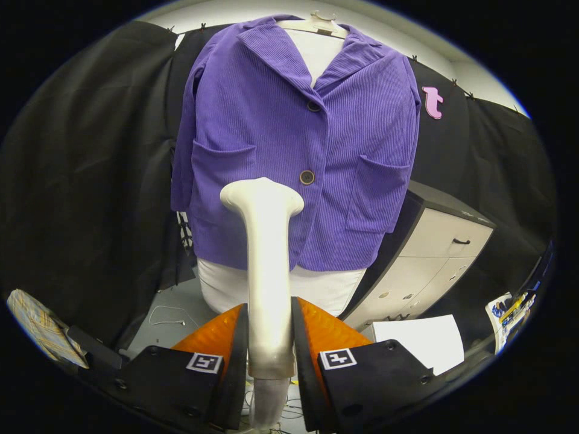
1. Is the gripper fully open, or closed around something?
The gripper is closed around something.
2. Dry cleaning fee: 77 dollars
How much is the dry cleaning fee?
The dry cleaning fee is 77 dollars.
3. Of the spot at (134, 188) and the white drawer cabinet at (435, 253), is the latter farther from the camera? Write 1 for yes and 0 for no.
0
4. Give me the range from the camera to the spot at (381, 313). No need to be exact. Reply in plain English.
The spot at (381, 313) sits 60cm from the camera.
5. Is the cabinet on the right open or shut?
Shut
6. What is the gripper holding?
The gripper is holding a white handheld tool with a wide, T-shaped head, which looks like a garment steamer.
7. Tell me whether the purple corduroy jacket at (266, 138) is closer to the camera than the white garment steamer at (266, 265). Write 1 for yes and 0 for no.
0
